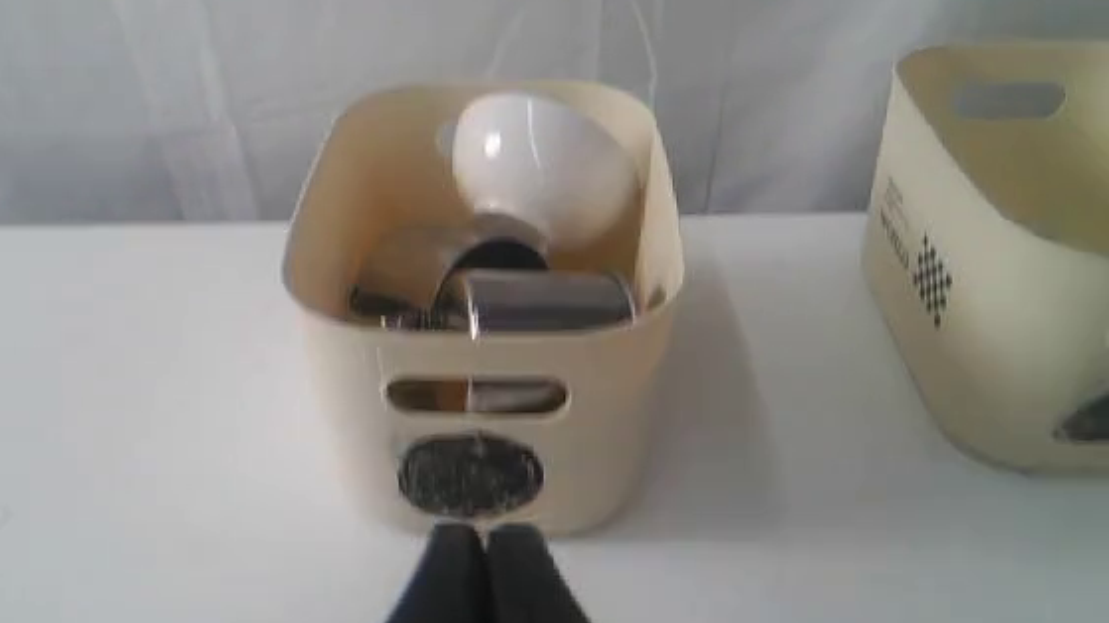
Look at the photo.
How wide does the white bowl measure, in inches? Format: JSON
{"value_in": 2.5}

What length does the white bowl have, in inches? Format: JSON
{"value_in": 4.1}

